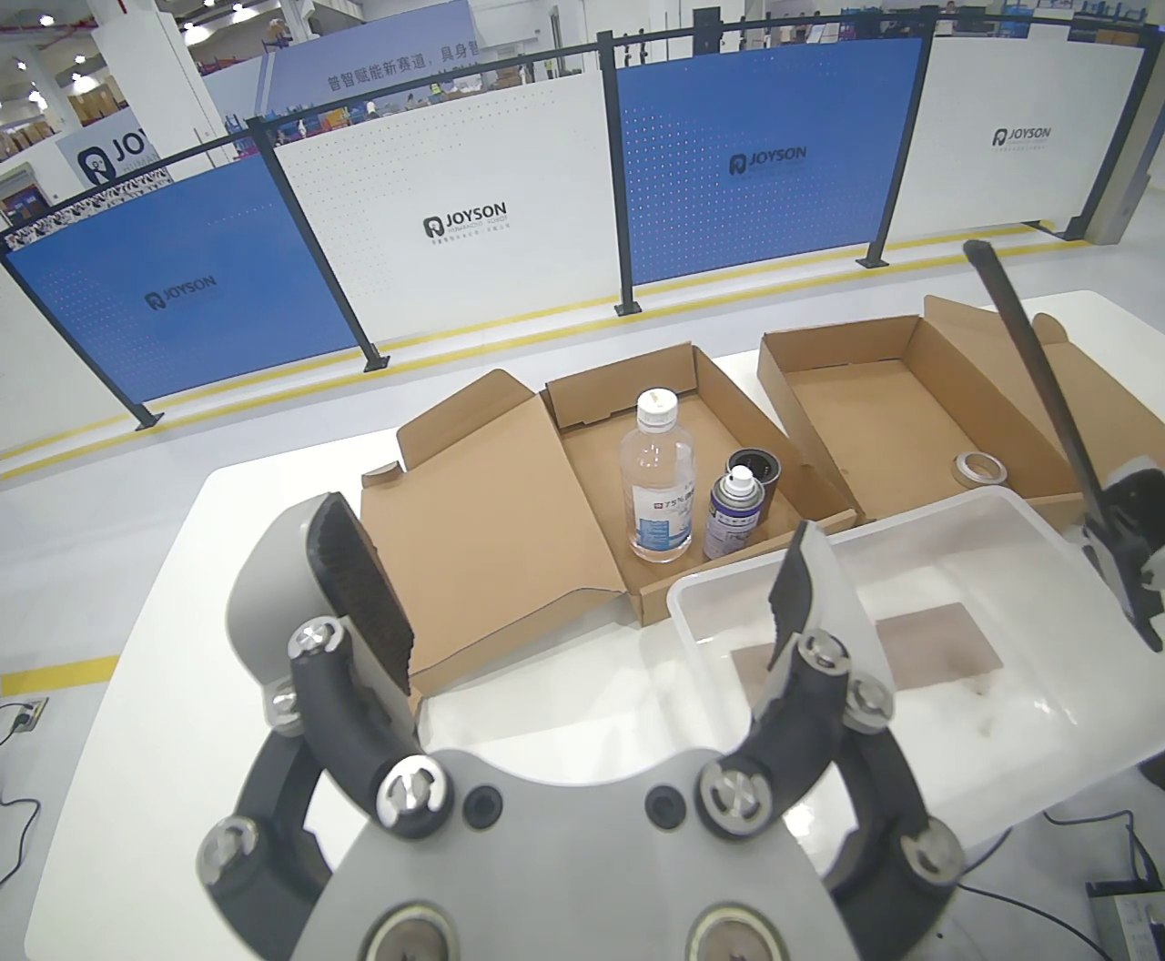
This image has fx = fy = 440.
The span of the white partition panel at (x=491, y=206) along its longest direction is 143.2cm.
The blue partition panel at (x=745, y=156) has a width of 92.8cm.
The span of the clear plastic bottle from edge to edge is 6.0cm.
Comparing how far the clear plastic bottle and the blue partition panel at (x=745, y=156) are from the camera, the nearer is the clear plastic bottle.
